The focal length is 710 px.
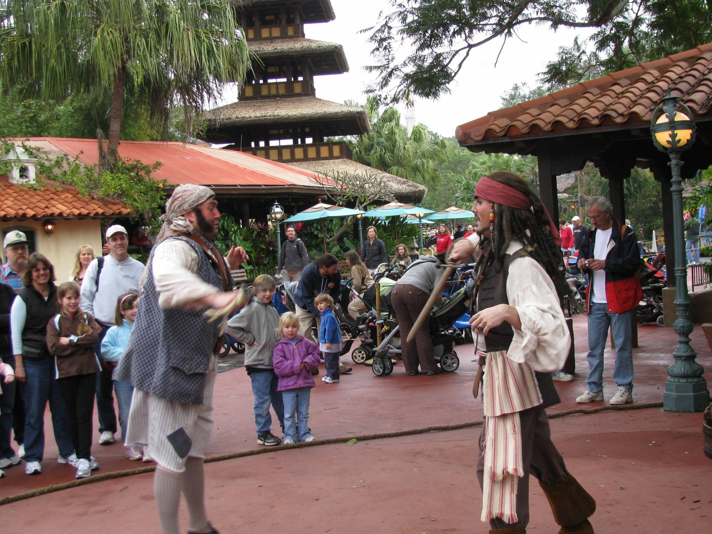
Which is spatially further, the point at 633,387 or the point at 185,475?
the point at 633,387

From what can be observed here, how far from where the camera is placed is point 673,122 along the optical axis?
6129mm

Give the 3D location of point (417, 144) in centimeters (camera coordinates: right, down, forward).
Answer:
(388, -770, 4484)

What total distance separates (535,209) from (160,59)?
16311 mm

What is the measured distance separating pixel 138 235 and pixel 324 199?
8785 millimetres

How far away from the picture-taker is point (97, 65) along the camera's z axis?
1698 centimetres

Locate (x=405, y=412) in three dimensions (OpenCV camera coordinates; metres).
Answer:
(0.49, 1.44, 7.03)

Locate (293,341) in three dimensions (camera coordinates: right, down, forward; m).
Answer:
(-0.54, 0.65, 6.23)

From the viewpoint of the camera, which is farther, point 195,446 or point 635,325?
point 635,325

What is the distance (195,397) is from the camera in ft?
11.1

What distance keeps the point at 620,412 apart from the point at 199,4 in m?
15.6

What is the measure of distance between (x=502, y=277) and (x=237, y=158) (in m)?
23.9

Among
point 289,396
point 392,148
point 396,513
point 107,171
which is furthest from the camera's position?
point 392,148

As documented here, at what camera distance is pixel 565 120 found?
7.28 m

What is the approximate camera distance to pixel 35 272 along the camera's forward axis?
18.4 ft

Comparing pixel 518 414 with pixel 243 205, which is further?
pixel 243 205

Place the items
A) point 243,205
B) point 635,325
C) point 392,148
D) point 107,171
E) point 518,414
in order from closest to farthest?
1. point 518,414
2. point 635,325
3. point 107,171
4. point 243,205
5. point 392,148

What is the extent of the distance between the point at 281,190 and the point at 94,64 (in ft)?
20.8

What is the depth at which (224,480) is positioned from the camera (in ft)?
16.9

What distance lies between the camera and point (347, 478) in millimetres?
5023

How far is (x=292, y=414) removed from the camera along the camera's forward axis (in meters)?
6.10

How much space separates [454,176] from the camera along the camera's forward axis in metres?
75.2

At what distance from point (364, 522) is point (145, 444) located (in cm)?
136
